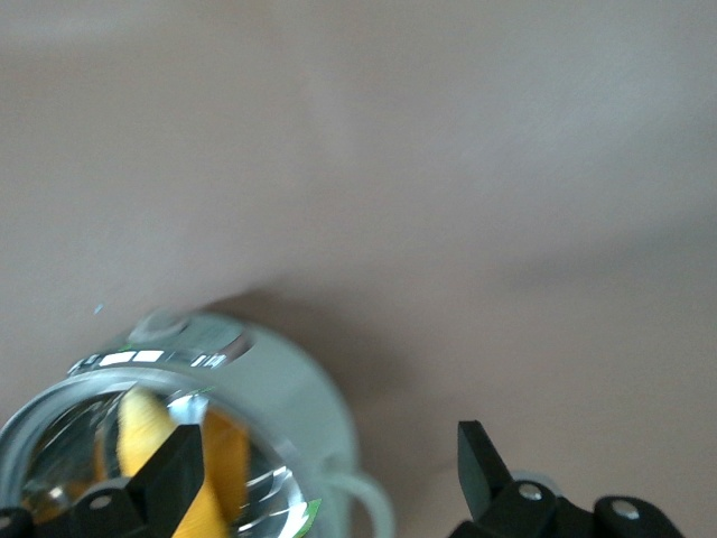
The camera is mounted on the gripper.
> Could you tell me how far to the left or right the lid near x=85, y=434 is from the fingers? Measure in mm. Leave out the unit. Count left as positive.
+177
> How far must I push the gripper forward so the fingertips line up with the lid near x=85, y=434? Measure in mm. Leave out the unit.
125
> Would the jaws have to travel up or down in the wrist-cam image to be aimed directly at the lid near x=85, y=434?
down
